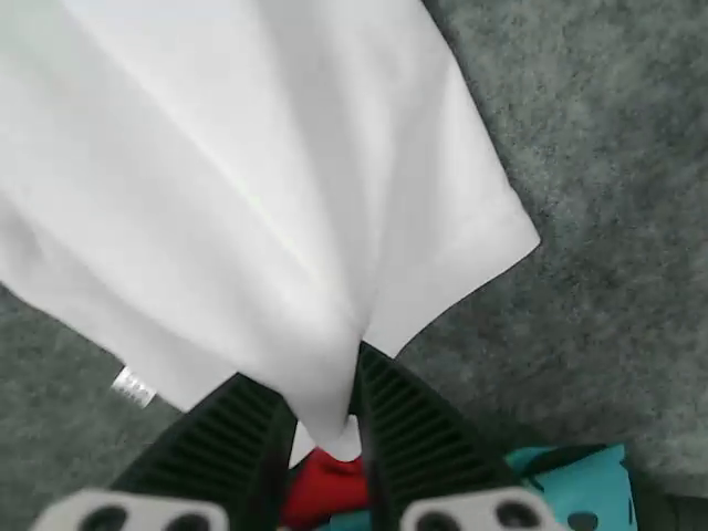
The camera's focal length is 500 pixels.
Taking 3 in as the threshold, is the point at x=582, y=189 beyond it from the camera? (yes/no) Yes
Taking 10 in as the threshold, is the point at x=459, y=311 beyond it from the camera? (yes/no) No
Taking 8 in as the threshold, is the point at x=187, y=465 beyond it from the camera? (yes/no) No
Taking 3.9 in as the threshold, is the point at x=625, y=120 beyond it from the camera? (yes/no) Yes
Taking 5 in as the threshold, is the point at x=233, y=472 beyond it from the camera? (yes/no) No
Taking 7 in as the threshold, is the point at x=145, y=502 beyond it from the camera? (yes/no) No
